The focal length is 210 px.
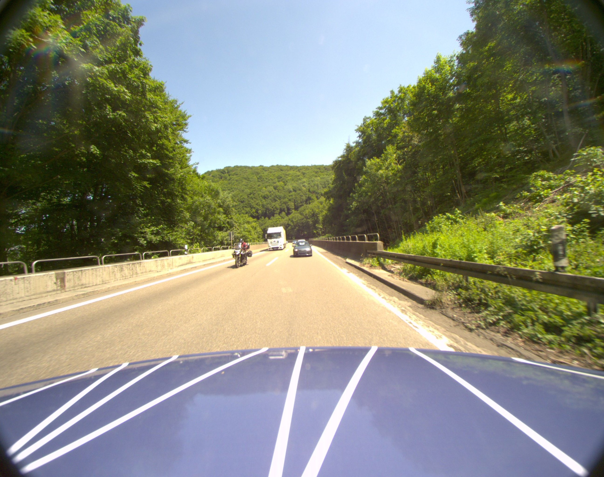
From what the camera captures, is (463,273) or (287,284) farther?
(287,284)

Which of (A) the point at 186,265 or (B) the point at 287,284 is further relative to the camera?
(A) the point at 186,265

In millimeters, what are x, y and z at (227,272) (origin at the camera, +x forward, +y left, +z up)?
(12038, 4281, -1788)

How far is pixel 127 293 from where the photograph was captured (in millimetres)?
7761

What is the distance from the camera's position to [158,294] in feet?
23.9

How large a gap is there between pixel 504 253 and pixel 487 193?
13.9m

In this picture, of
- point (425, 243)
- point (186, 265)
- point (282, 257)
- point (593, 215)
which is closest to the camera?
point (593, 215)

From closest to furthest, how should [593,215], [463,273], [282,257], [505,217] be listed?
[463,273] → [593,215] → [505,217] → [282,257]

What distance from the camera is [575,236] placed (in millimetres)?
5812

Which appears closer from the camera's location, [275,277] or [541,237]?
[541,237]

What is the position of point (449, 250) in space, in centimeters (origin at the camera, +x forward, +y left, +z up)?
(731, -504, -33)

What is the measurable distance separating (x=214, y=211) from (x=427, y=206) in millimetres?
41910

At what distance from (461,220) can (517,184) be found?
22.0ft

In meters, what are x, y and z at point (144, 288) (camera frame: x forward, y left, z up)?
(8.45, 6.33, -1.91)

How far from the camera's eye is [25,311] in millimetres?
5449

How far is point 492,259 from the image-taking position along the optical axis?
693cm

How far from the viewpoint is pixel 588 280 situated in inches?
165

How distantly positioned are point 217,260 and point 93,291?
11.4 m

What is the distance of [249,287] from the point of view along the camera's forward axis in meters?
7.73

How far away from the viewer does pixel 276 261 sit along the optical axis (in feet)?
55.3

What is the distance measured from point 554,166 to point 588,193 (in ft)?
37.2

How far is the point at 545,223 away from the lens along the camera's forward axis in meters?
7.27

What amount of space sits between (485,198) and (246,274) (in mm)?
20485
